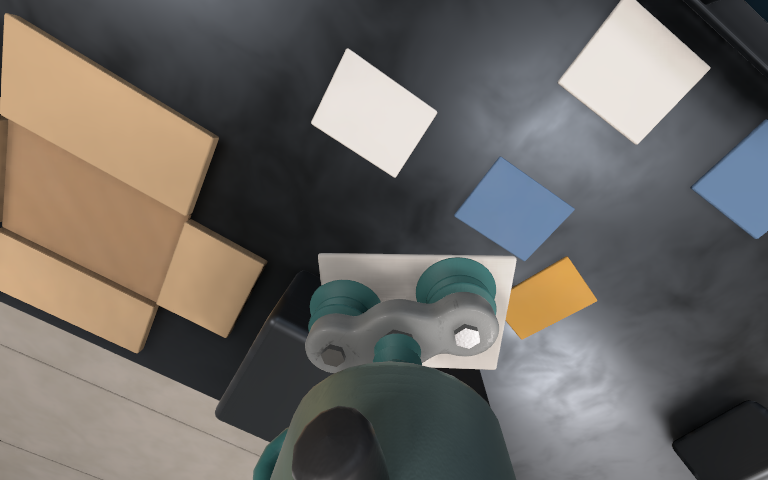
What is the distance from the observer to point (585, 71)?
0.206 m

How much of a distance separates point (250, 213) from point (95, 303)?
0.689ft

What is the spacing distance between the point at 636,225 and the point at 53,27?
0.485 m

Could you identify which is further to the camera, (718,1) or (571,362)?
(571,362)

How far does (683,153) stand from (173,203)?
0.417 m

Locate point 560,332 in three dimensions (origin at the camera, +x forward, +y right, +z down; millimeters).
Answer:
(299, 179, 94)

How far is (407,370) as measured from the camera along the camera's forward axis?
62 millimetres

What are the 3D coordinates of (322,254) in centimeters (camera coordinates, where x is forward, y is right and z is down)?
(12.1, -2.5, 0.6)

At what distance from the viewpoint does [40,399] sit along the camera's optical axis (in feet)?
5.836

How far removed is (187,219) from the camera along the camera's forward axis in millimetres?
273

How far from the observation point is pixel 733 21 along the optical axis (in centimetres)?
18.7

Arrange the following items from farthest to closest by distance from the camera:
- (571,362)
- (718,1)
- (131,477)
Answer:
(131,477) → (571,362) → (718,1)

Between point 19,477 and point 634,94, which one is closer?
point 634,94

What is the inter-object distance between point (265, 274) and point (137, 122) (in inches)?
6.36

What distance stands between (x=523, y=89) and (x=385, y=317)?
8.08 inches

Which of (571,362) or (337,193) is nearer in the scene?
(337,193)

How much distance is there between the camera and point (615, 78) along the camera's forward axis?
207mm

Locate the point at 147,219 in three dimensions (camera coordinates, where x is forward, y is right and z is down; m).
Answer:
(0.276, -0.221, -0.019)

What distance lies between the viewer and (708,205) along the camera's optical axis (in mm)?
239

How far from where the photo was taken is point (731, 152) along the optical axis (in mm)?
221

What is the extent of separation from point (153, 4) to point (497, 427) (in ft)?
1.041

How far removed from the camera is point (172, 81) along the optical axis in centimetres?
23.0

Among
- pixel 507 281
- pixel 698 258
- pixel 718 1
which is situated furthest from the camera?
pixel 698 258
